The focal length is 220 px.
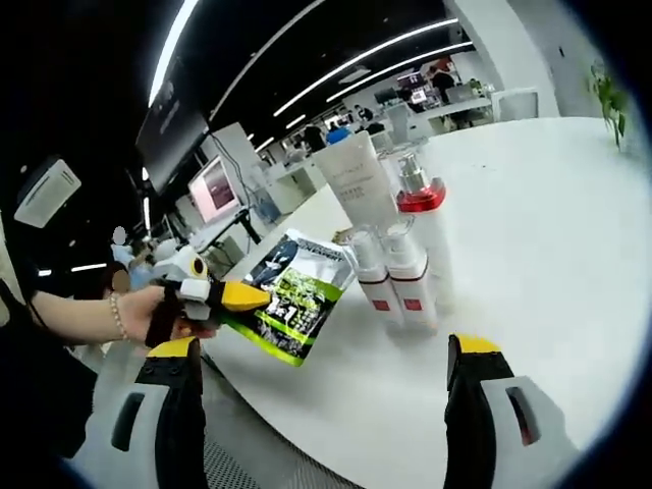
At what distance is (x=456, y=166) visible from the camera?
0.467 metres

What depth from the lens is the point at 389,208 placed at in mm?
181

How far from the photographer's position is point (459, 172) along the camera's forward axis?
0.431m

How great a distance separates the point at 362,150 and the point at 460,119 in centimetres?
318.3

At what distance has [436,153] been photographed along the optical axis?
0.644 meters

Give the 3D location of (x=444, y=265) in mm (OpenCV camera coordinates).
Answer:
(104, 17, 162)

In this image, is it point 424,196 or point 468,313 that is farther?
point 468,313

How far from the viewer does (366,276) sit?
0.172m

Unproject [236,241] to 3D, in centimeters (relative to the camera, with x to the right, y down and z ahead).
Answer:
(-90.6, -3.9, 216.5)

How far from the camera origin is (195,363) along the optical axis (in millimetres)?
76

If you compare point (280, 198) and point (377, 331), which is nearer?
point (377, 331)

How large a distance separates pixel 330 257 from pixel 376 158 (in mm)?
123

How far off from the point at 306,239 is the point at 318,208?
0.491m

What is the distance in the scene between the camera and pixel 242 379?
246mm

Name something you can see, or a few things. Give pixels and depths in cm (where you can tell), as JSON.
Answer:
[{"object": "taller red-collared pump bottle", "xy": [424, 208], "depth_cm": 14.5}, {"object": "white tube", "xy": [351, 182], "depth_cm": 18.4}, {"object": "round white table", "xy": [550, 245]}]

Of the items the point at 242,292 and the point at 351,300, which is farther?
the point at 351,300

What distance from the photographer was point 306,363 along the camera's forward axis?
23.0 cm

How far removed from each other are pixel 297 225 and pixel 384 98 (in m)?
4.865
